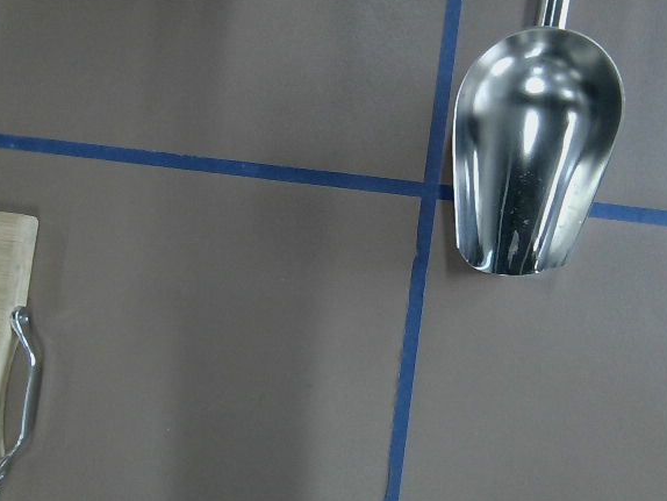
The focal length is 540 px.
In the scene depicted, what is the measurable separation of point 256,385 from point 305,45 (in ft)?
0.762

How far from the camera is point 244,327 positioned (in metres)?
0.361

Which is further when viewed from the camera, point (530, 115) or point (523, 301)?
point (523, 301)

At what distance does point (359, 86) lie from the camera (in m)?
0.364

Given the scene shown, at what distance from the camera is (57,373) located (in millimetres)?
364

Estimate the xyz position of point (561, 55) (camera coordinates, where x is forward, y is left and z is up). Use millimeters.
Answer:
(320, -136, 116)

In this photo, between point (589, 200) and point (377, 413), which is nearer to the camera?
point (589, 200)

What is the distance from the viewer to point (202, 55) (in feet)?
1.211

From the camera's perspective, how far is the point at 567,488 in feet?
1.146

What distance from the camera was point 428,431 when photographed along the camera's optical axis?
1.161 feet

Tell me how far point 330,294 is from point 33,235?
0.676ft

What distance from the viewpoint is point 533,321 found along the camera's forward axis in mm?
354

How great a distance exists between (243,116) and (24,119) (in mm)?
153

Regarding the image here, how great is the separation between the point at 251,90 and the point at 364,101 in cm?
7.7

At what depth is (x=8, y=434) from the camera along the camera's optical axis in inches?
14.18

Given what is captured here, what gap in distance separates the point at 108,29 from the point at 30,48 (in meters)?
0.057

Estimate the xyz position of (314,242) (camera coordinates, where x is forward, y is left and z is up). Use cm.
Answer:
(36.2, 1.3, 0.5)

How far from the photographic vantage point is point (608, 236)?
1.163 feet

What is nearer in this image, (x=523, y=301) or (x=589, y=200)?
(x=589, y=200)

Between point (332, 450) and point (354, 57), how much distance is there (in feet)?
0.866

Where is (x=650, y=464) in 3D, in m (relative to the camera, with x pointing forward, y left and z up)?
(0.348, -0.205, -0.139)
